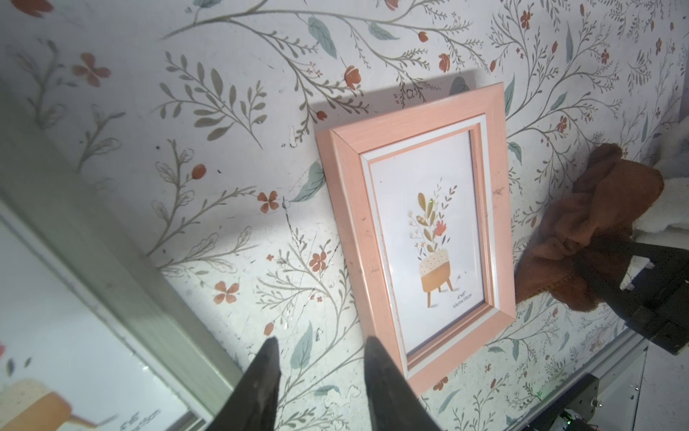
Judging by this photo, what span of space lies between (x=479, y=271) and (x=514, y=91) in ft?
0.467

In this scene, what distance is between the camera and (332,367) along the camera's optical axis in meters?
0.170

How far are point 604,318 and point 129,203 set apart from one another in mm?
573

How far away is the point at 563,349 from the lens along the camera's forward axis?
0.321 metres

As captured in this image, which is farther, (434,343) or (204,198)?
(434,343)

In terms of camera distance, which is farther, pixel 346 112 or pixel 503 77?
pixel 503 77

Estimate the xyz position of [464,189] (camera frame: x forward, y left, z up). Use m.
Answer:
(0.182, -0.101, 0.017)

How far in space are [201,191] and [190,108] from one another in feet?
0.118

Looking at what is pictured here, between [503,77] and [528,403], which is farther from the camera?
[528,403]

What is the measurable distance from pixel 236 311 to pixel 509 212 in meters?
0.217

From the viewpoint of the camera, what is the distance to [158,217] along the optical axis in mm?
114

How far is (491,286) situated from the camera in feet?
0.683

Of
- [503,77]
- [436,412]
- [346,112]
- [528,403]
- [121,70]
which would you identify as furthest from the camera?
[528,403]

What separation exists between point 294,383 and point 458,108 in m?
0.203

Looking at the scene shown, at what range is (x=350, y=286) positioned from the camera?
16.7 centimetres

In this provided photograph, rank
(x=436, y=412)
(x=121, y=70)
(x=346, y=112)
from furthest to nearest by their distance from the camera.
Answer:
(x=436, y=412) > (x=346, y=112) > (x=121, y=70)

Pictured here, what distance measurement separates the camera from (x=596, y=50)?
23.5cm

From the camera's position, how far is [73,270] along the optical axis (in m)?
0.099

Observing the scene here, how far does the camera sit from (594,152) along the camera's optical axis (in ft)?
0.864

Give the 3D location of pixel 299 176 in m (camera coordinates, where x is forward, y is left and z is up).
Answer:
(0.138, 0.018, 0.020)

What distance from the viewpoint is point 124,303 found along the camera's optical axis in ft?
0.353

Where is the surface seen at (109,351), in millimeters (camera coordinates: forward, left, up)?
(109, 100, -59)

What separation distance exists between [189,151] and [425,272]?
6.59 inches
